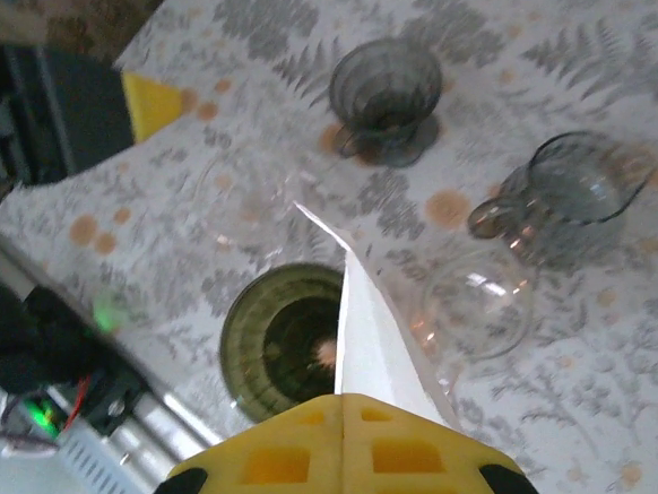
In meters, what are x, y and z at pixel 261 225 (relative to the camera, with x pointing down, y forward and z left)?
(-0.024, 0.487, 0.074)

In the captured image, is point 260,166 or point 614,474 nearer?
point 614,474

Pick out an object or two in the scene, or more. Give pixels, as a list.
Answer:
- filter (369, 327)

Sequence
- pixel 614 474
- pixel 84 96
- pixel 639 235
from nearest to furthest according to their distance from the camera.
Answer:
1. pixel 84 96
2. pixel 614 474
3. pixel 639 235

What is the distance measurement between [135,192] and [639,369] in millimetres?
555

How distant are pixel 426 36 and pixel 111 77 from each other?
15.72 inches

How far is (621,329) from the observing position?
373 mm

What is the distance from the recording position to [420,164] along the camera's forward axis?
46.2 centimetres

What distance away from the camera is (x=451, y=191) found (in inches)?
17.53

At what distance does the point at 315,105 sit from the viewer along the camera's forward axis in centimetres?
51.4

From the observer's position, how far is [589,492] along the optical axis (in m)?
0.346

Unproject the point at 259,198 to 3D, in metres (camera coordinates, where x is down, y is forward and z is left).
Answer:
(-0.054, 0.497, 0.078)

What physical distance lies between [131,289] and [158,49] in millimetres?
335

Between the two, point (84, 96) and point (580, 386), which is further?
point (580, 386)

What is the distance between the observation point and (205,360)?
1.503 feet

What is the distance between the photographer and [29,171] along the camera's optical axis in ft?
0.694

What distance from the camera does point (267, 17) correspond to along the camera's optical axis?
0.572m

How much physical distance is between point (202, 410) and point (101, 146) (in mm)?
312
